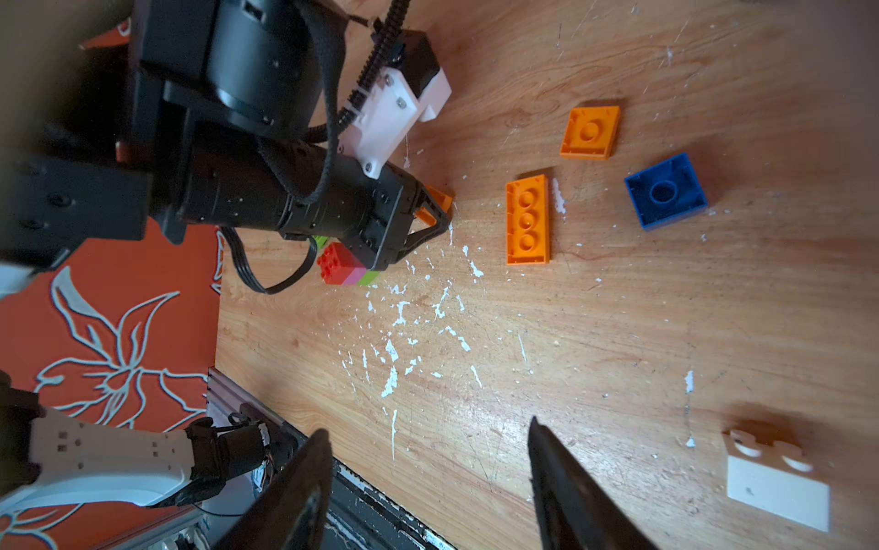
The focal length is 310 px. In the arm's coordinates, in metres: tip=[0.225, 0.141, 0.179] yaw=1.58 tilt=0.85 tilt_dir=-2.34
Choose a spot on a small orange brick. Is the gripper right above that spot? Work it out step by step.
Small orange brick: at (590, 132)
Spot straight below the gripper: (578, 360)
Gap right in the picture ≈ 0.016 m
Gap up in the picture ≈ 0.153 m
Picture right, in the arm's axes = (cos(yaw), sin(yaw)) = (cos(1.58), sin(1.58)) = (-0.009, 1.000)
Picture up, in the arm's axes = (-sin(yaw), cos(yaw)) = (-1.000, -0.009)
Move = gap right × picture right + gap up × picture up = 0.016 × (-0.009, 1.000) + 0.153 × (-1.000, -0.009) = (-0.153, 0.015) m
Goal = tip + move = (0.225, 0.141) + (-0.153, 0.015) = (0.072, 0.156) m
Length of the move = √((-0.153)² + 0.015²) = 0.154 m
Lined up (within 0.02 m)? 0.154 ≥ 0.02, so no
